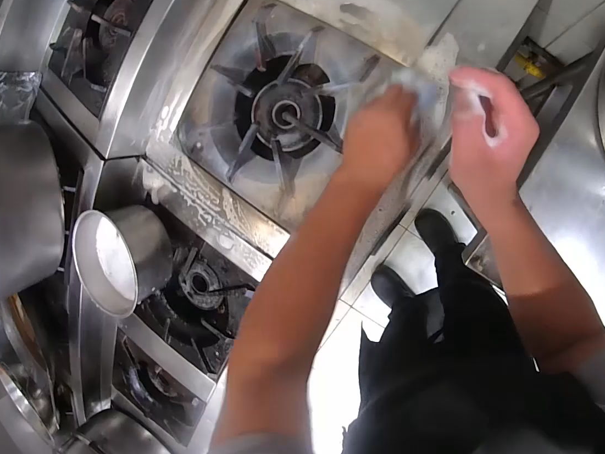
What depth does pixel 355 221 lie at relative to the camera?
0.368 meters

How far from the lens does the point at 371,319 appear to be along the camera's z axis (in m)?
1.292

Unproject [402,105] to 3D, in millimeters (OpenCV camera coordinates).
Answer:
(110, -139, 357)

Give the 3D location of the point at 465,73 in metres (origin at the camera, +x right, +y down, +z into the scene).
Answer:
(0.116, -0.115, 0.210)

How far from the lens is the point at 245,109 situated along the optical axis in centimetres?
57.2

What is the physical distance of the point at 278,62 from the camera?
0.536m

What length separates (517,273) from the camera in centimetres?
27.7

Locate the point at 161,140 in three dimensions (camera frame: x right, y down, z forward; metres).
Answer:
(-0.271, -0.157, 0.584)

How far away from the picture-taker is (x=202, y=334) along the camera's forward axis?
0.685 m

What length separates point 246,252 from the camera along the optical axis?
573 mm

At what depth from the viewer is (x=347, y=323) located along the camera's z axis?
4.348 feet

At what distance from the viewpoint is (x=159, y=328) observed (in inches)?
27.09

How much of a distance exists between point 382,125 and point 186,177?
37.4 cm

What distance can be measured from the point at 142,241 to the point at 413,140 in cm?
47.4
